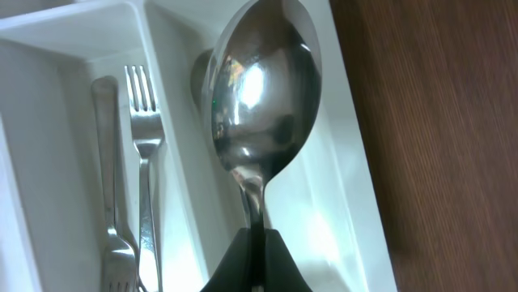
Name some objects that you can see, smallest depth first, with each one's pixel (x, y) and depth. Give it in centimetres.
white cutlery tray: [323, 205], 20.5 cm
metal fork: [147, 132], 20.6 cm
metal fork: [119, 258], 20.8 cm

